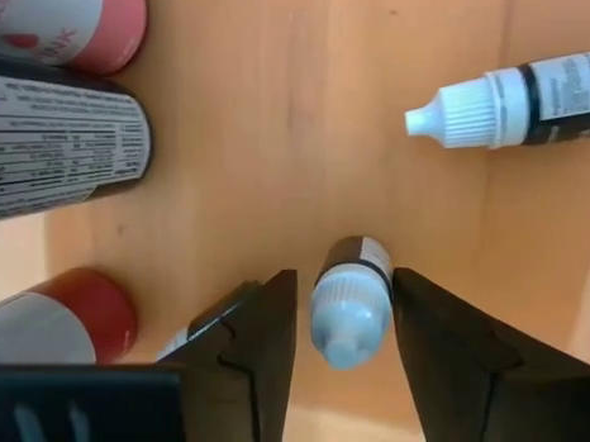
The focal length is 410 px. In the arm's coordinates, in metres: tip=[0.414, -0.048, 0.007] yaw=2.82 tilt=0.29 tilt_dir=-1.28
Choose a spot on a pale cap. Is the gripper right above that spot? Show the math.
Pale cap: at (348, 313)
Where the gripper would land: (348, 289)
Offset right in the picture ≈ 0.002 m
Offset up in the picture ≈ 0.004 m
Picture right, in the arm's axes = (cos(yaw), sin(yaw)) = (cos(2.82), sin(2.82)) = (-0.949, 0.316)
Picture up, in the arm's axes = (-sin(yaw), cos(yaw)) = (-0.316, -0.949)
Move = offset right * picture right + offset up * picture up = 0.002 * (-0.949, 0.316) + 0.004 * (-0.316, -0.949) = (-0.003, -0.003) m
Target = tip + move = (0.414, -0.048) + (-0.003, -0.003) = (0.411, -0.051) m
Distance to move = sqrt((-0.003)^2 + (-0.003)^2) = 0.004 m
Lined up (within 0.02 m)? 0.004 < 0.02, so yes
